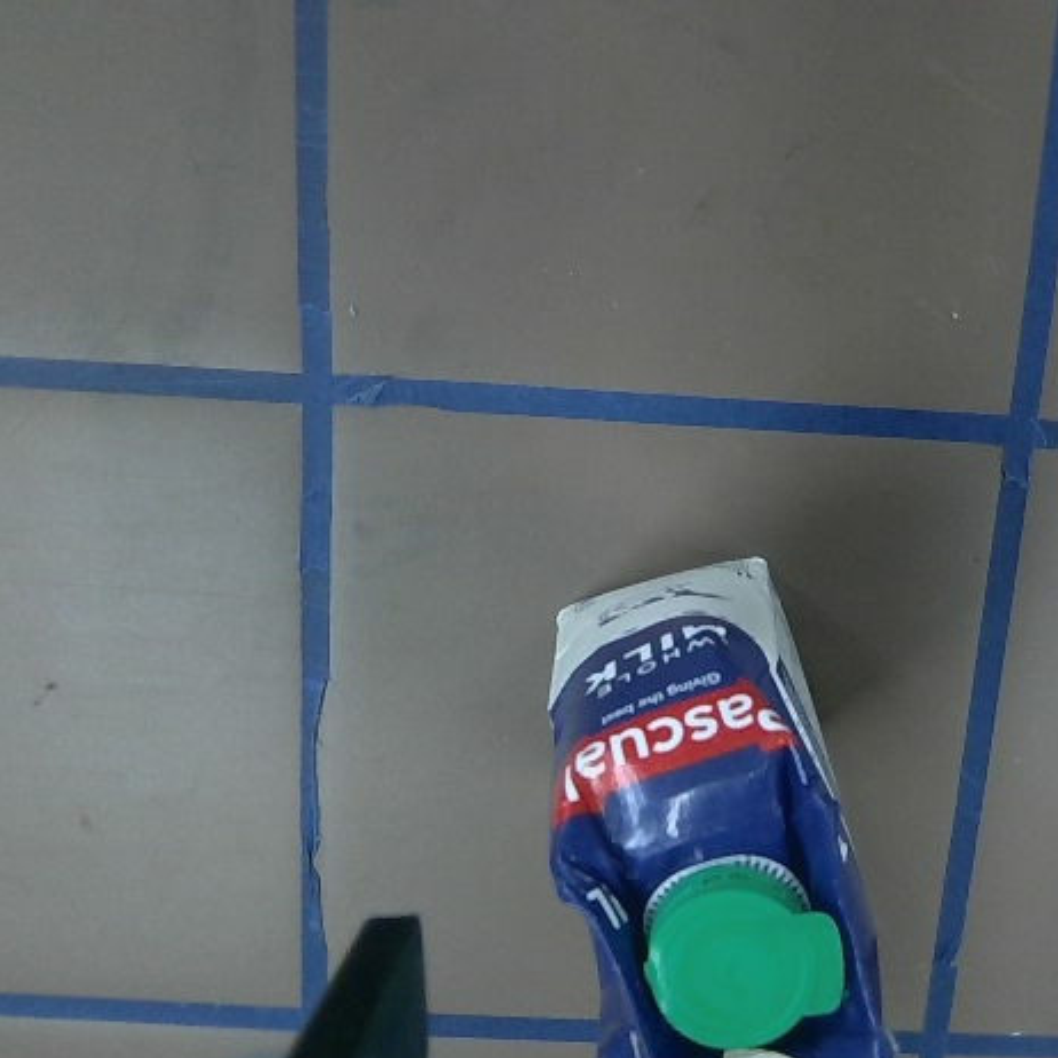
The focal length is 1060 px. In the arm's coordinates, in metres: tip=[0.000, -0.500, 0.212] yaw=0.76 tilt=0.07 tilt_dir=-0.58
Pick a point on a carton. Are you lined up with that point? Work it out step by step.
Carton: pixel (681, 731)
Spot straight below the gripper: (723, 829)
Gap right in the image: about -0.007 m
Gap up in the image: about 0.014 m
Image right, in the arm's axes = (cos(yaw), sin(yaw)) = (cos(0.76), sin(0.76)) = (0.725, 0.689)
Image up, in the arm's axes = (-sin(yaw), cos(yaw)) = (-0.689, 0.725)
Move = gap right * image right + gap up * image up = -0.007 * (0.725, 0.689) + 0.014 * (-0.689, 0.725) = (-0.015, 0.005) m
Goal = tip + move = (0.000, -0.500) + (-0.015, 0.005) = (-0.015, -0.495) m
Distance to move = sqrt((-0.015)^2 + 0.005^2) = 0.016 m
Lined up (within 0.02 m)? 0.016 < 0.02, so yes
